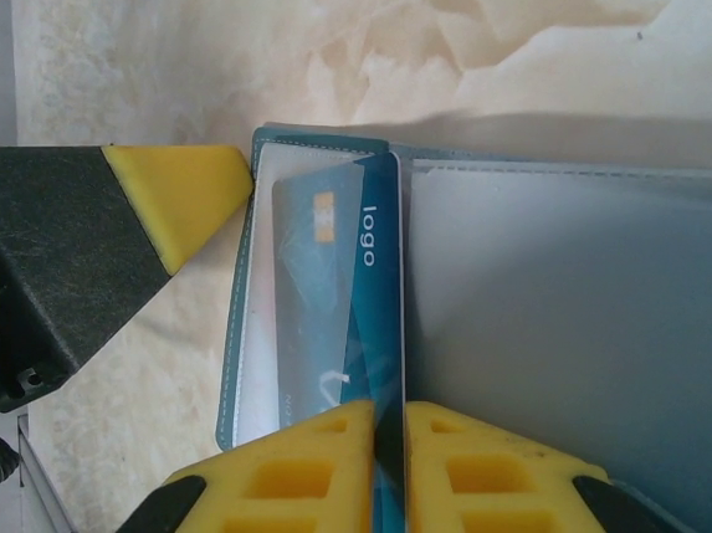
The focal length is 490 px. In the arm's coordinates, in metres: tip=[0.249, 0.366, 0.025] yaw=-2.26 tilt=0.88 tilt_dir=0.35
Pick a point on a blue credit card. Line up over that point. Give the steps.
Blue credit card: pixel (337, 240)
Spot straight below the gripper: (442, 404)
Error right in the image ≈ -0.016 m
Error up in the image ≈ 0.035 m
Image right, in the arm's axes = (cos(yaw), sin(yaw)) = (cos(-2.26), sin(-2.26)) = (-0.636, -0.772)
Image up, in the arm's axes = (-sin(yaw), cos(yaw)) = (0.772, -0.636)
Move = error right × image right + error up × image up = -0.016 × (-0.636, -0.772) + 0.035 × (0.772, -0.636) = (0.037, -0.010) m
New position = tip + move = (0.249, 0.366) + (0.037, -0.010) = (0.286, 0.356) m
Length of the move = √(0.037² + (-0.010)²) = 0.038 m
Lined up before moving (within 0.02 m)? 0.038 ≥ 0.02, so no
